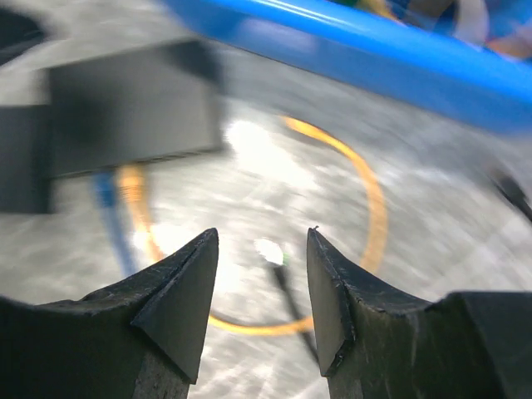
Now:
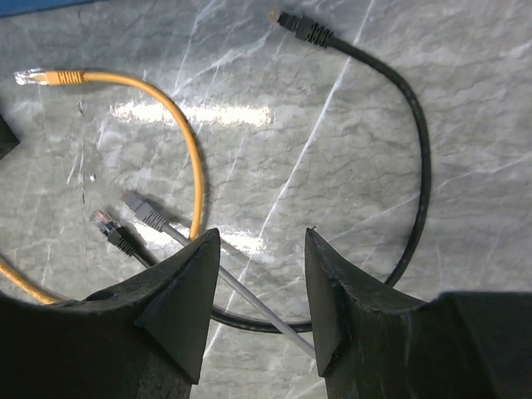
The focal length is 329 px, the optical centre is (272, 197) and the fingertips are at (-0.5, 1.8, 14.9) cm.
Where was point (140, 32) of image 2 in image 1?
[370, 121]
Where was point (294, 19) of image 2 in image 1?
[513, 184]
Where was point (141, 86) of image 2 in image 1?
[353, 159]
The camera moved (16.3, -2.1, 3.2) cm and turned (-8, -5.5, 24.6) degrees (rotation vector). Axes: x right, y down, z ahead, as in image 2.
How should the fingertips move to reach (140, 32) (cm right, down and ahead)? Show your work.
In image 1: (370, 121)
Lens distortion: small
Without the rotation = (370, 121) rotated by (8, 5.5, -24.6) degrees = (356, 24)
Parallax in x = 356 - 140 = 216 px
Pixels from centre = 356 - 272 = 84 px
Depth = (focal length * move right - pixels from centre * move ahead) / parallax = (329 * 16.3 - 84 * 3.2) / 216 = (5362.7 - 268.8) / 216 = 5093.9 / 216 = 23.6 cm
Right of the camera ~ -9.6 cm
Down from the camera ~ -12.1 cm
From the fingertips = (right, down, depth) - fingertips = (-9.6, -12.1, 23.6) - (-0.5, 1.8, 14.9) = (-9.1, -13.9, 8.7) cm
Between the fingers? no
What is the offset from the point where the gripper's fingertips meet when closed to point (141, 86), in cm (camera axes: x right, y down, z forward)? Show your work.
In image 1: (353, 159)
Lens distortion: small
Without the rotation = (353, 159) rotated by (8, 5.5, -24.6) degrees = (355, 72)
Parallax in x = 355 - 141 = 214 px
Pixels from centre = 355 - 272 = 83 px
Depth = (focal length * move right - pixels from centre * move ahead) / parallax = (329 * 16.3 - 83 * 3.2) / 214 = (5362.7 - 265.6) / 214 = 5097.1 / 214 = 23.8 cm
Right of the camera = (x - centre x) * depth / focal length = (141 - 272) * 23.8 / 329 = -9.5 cm
Down from the camera = (y - centre y) * depth / focal length = (86 - 197) * 23.8 / 329 = -8.0 cm
From the fingertips = (right, down, depth) - fingertips = (-9.5, -8.0, 23.8) - (-0.5, 1.8, 14.9) = (-9.0, -9.8, 8.9) cm
Between the fingers? no
